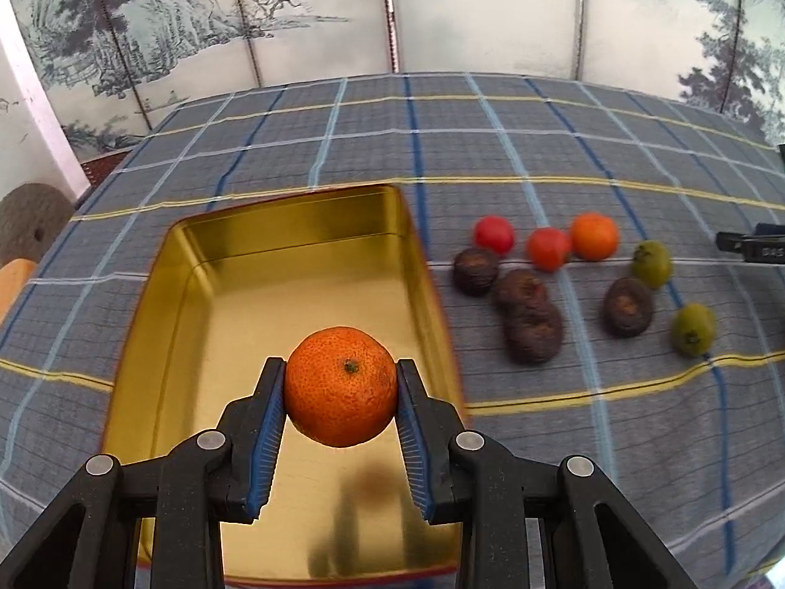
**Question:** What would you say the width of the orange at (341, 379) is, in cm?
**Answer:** 3.1 centimetres

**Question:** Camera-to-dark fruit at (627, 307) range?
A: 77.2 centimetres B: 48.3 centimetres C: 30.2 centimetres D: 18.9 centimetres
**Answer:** D

